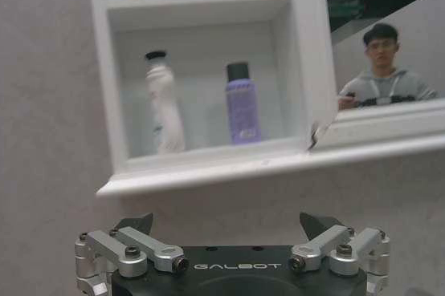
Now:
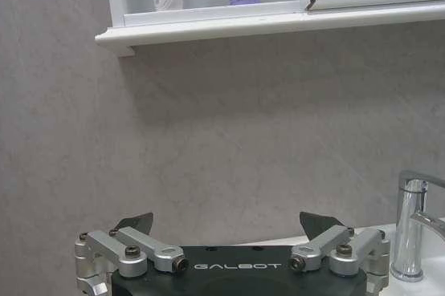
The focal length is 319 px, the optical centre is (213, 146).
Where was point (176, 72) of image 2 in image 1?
[176, 197]
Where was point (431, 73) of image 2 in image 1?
[422, 182]
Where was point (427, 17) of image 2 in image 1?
[419, 149]
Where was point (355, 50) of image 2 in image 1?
[350, 166]
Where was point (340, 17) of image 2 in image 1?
[340, 157]
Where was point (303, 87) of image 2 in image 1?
[303, 204]
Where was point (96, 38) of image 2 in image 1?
[99, 191]
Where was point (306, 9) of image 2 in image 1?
[307, 149]
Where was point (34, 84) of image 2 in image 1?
[26, 216]
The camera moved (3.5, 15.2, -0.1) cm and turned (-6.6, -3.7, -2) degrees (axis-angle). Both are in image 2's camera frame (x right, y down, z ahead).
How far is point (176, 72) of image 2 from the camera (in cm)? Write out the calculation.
Same point in image 1: (176, 197)
Lens distortion: small
With the camera's turn undone = (176, 197) rotated by (6.6, 3.7, 2) degrees = (196, 159)
Shift in y = 159 - 72 = 87 px
Pixels from centre = 159 - 146 = 13 px
Depth = (focal length * move down - pixels from centre * move ahead) / shift = (319 * 15.2 - 13 * (-0.1)) / 87 = (4848.8 - (-1.3)) / 87 = 4850.1 / 87 = 55.7 cm
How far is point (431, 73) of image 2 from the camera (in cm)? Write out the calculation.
Same point in image 1: (422, 182)
Lens distortion: small
With the camera's turn undone = (422, 182) rotated by (6.6, 3.7, 2) degrees = (450, 154)
Shift in y = 154 - 73 = 81 px
Pixels from centre = 154 - 146 = 8 px
Depth = (focal length * move down - pixels from centre * move ahead) / shift = (319 * 15.2 - 8 * (-0.1)) / 81 = (4848.8 - (-0.8)) / 81 = 4849.6 / 81 = 59.9 cm
